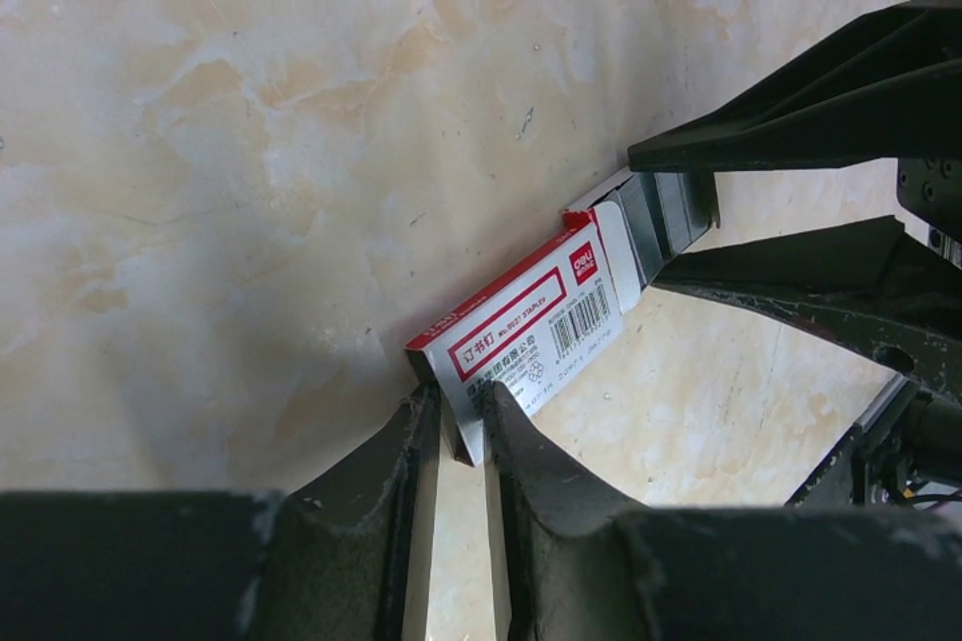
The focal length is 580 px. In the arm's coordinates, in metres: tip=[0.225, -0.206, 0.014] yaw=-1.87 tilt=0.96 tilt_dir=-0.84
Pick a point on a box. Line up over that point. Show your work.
Box: at (521, 337)
Going straight down, the gripper lands at: (458, 395)
Gap right in the image ≈ 0.018 m
Gap up in the image ≈ 0.015 m
Image right, in the arm's axes = (cos(yaw), sin(yaw)) = (cos(-1.87), sin(-1.87)) = (-0.295, -0.956)
Image up, in the arm's axes = (-sin(yaw), cos(yaw)) = (0.956, -0.295)
Move = gap right × image right + gap up × image up = 0.018 × (-0.295, -0.956) + 0.015 × (0.956, -0.295) = (0.009, -0.022) m
Goal = tip + move = (0.225, -0.206) + (0.009, -0.022) = (0.234, -0.228) m
Length of the move = √(0.009² + (-0.022)²) = 0.024 m
Lined up already (within 0.02 m)? 0.024 ≥ 0.02, so no
